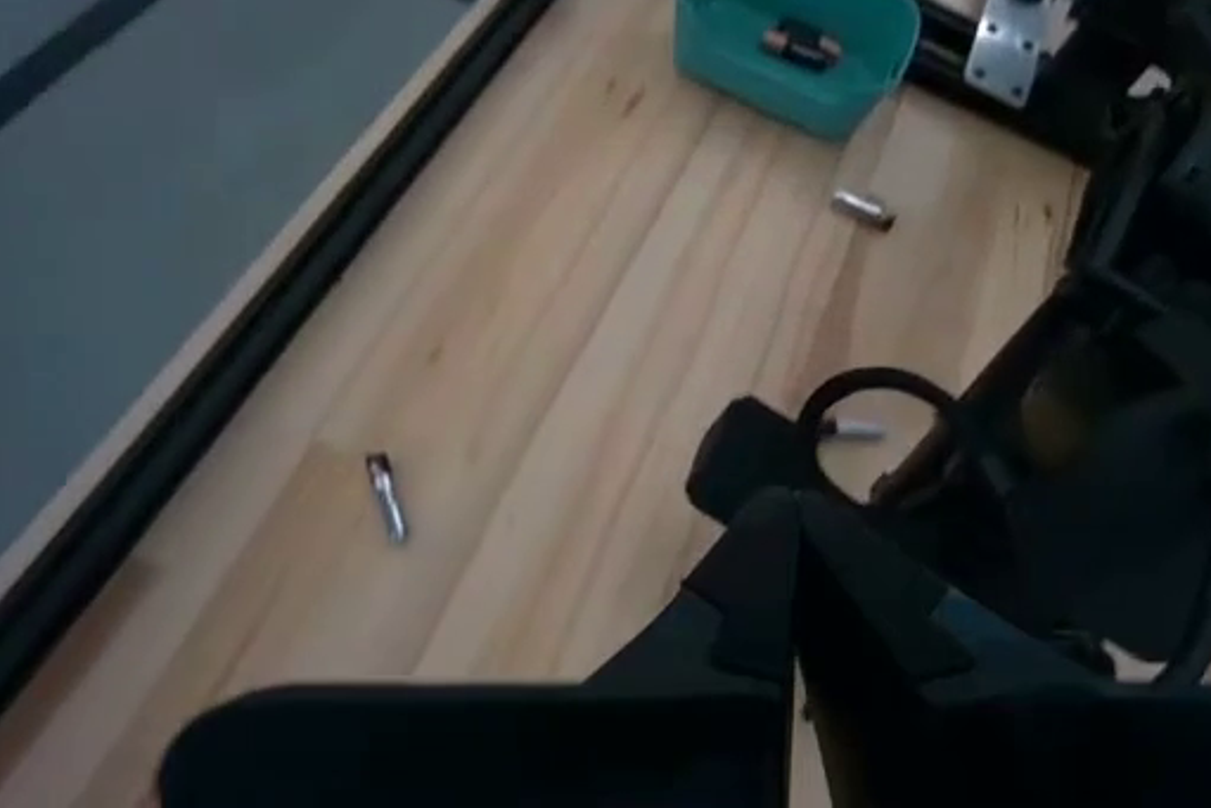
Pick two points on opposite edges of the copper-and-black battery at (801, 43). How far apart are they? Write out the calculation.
Physical span ~ 5.3 cm
Edge pixels: (768, 29), (838, 59)
Apparent span = sqrt((838 - 768)**2 + (59 - 29)**2) = 76 px
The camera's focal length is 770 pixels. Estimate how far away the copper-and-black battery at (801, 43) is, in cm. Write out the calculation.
Distance from the camera = focal length * physical span / apparent span = 770 * 5.3 / 76 = 53.7 cm
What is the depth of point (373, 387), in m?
0.383
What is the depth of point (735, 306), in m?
0.452
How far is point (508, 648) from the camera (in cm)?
34.8
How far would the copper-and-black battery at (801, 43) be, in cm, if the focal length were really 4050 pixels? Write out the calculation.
Distance from the camera = focal length * physical span / apparent span = 4050 * 5.3 / 76 = 282.4 cm
